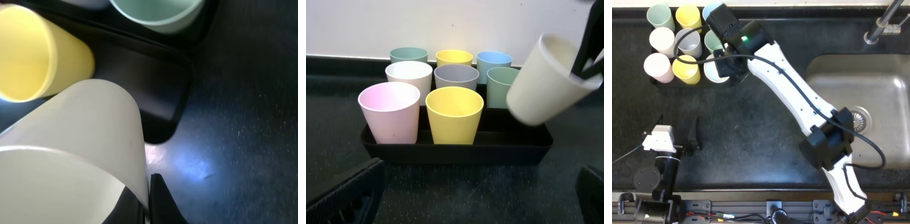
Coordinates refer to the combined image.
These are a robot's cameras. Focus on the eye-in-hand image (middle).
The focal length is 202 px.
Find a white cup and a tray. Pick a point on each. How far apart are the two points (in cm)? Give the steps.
White cup: at (545, 87), depth: about 19.3 cm
Tray: at (462, 152), depth: about 26.4 cm
Gap in the image plane: about 11.3 cm
Depth gap = 26.4 - 19.3 = 7.1 cm
Distance = sqrt(gap in the image plane^2 + depth gap^2) = sqrt(11.3^2 + 7.1^2) = 13.3 cm
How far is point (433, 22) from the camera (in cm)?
42.1
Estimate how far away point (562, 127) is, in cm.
37.6
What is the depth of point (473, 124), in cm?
25.2
